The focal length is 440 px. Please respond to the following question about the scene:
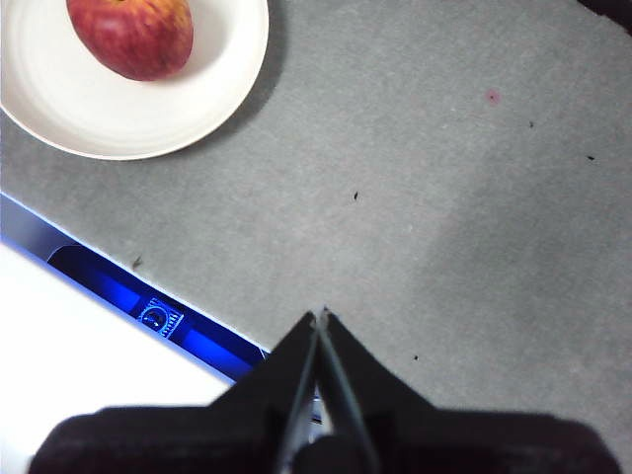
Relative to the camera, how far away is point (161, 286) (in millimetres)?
313

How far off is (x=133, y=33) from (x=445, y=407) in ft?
1.05

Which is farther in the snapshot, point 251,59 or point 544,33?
point 544,33

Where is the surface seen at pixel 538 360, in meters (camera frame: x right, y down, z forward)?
(0.157, 0.092, 0.328)

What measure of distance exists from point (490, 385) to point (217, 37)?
0.33 meters

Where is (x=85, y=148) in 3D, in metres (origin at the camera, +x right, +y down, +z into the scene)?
(-0.165, -0.060, 0.309)

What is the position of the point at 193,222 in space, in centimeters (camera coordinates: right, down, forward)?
(-9.4, -0.9, 32.0)

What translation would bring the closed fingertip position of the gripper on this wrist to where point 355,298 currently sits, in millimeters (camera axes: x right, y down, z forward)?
(23, 20, 189)

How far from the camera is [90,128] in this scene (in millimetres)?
320

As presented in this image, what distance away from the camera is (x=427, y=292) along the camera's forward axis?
0.33 metres

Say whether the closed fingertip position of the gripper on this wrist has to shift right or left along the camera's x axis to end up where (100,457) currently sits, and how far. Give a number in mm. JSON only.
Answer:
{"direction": "left", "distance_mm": 23}

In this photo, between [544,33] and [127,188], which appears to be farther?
[544,33]

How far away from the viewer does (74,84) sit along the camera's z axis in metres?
0.32

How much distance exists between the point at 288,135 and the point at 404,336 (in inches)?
6.72

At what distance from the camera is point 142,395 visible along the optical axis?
0.31 metres

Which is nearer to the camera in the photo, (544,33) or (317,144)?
(317,144)

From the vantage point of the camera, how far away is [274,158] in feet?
1.08

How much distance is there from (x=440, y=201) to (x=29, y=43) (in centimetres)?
32.4

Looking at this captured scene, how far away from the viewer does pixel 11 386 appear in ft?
0.99

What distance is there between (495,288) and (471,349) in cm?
4.8

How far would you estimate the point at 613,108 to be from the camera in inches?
14.03

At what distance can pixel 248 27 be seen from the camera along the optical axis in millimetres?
330

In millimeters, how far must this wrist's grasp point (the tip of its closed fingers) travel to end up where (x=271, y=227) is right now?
197

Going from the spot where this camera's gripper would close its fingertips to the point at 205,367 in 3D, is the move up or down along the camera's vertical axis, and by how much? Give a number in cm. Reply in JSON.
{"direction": "down", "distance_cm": 6.9}

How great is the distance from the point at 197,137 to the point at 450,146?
18.7cm
